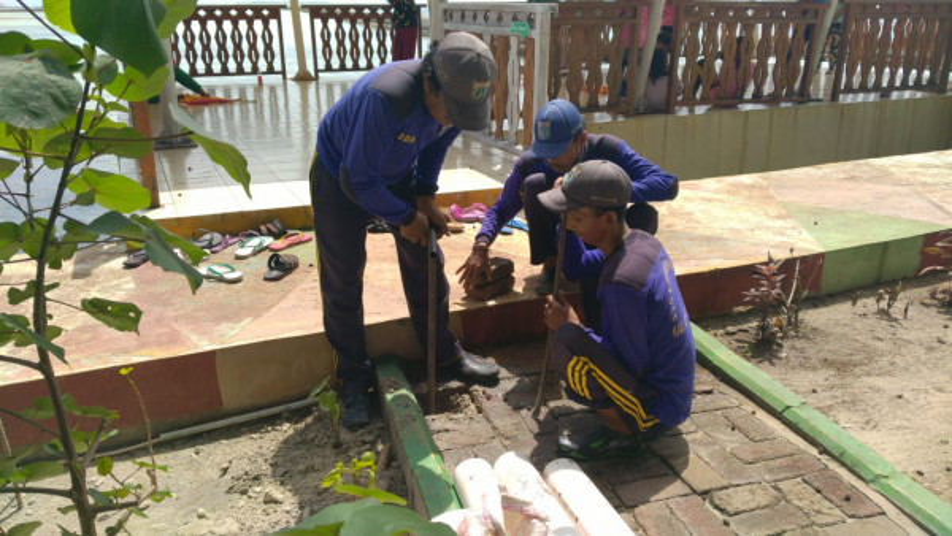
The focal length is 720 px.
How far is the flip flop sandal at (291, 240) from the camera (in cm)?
518.0
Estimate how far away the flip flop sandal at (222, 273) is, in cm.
449.6
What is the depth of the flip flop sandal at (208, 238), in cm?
514.5
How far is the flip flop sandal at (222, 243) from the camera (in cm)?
511.7
